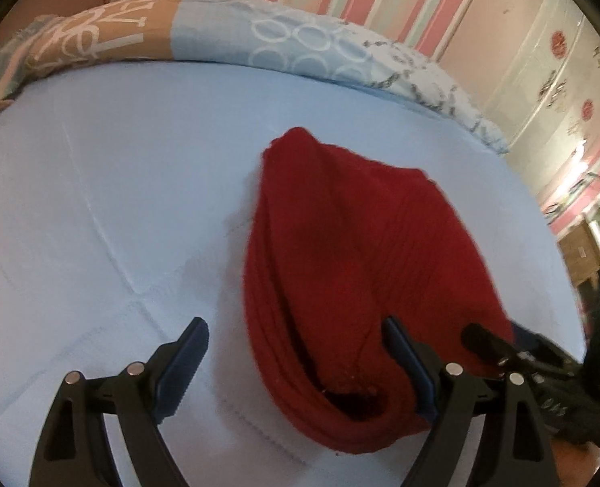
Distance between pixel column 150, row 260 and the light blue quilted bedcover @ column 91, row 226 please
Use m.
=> 0.076
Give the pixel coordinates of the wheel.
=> No wheel in this image.
